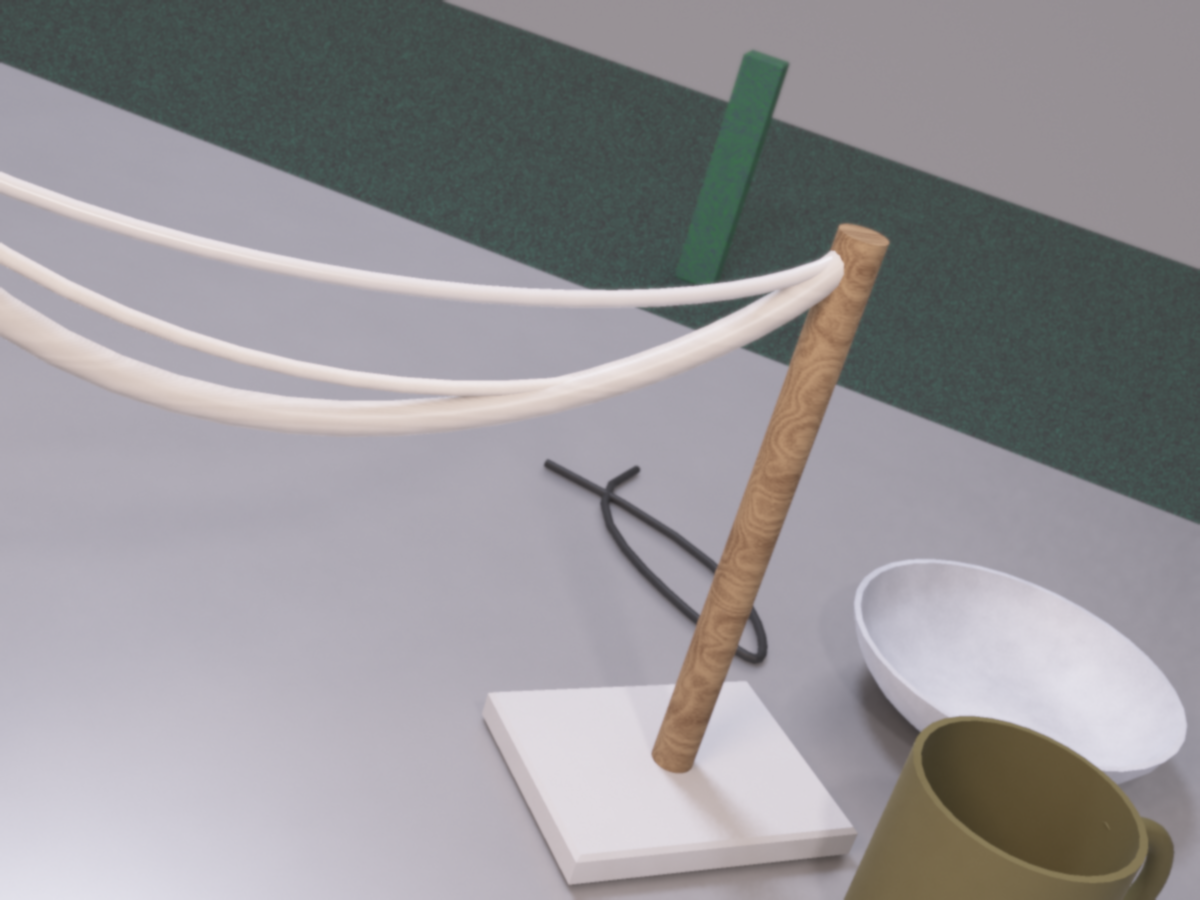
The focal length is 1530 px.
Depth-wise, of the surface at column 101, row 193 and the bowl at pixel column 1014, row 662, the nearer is the bowl at pixel column 1014, row 662.
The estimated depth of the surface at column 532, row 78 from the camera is 483.0 cm.
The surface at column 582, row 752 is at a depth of 62.3 cm.
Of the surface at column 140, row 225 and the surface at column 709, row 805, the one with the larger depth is the surface at column 709, row 805.
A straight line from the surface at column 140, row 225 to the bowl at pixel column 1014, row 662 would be 53.2 cm long.
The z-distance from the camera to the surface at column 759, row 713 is 68.1 cm.
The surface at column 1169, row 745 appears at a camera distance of 70.8 cm.
